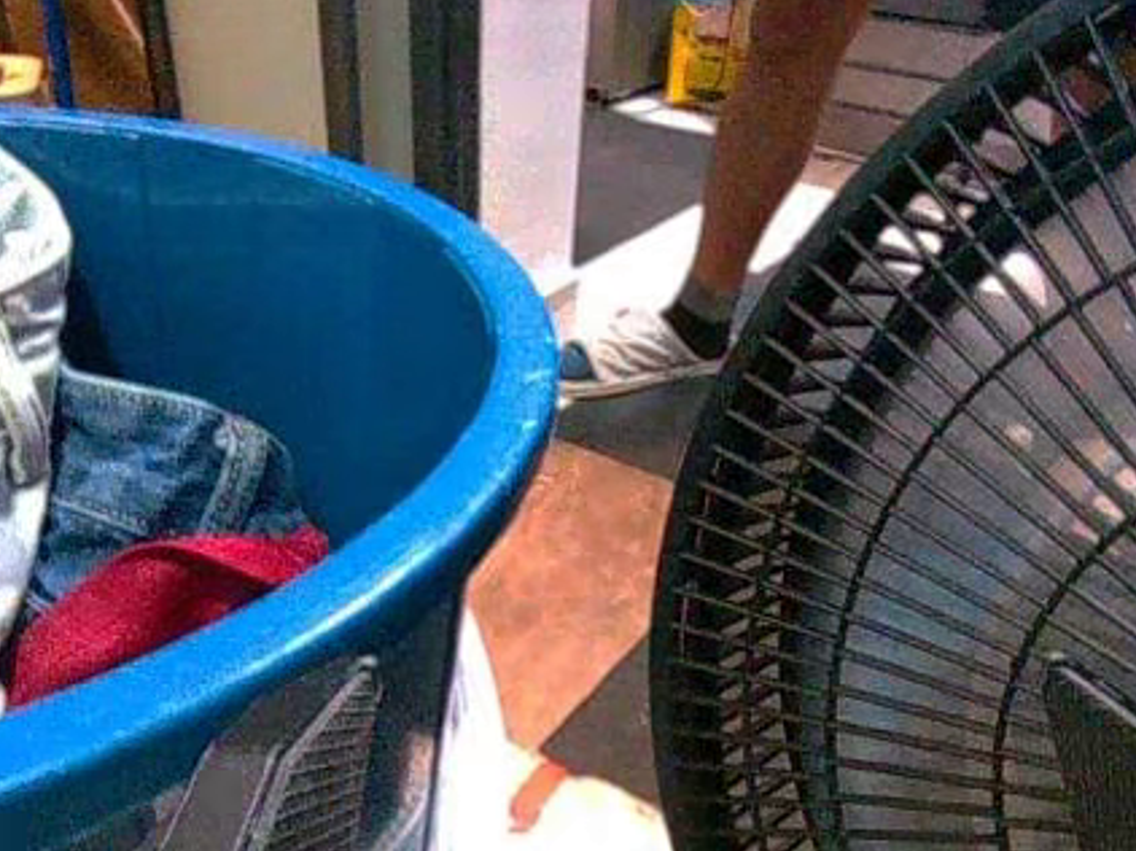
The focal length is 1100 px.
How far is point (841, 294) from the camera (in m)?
0.238
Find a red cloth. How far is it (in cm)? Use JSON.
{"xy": [152, 593], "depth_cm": 31.7}
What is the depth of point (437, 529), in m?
0.170
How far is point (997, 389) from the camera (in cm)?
22.7
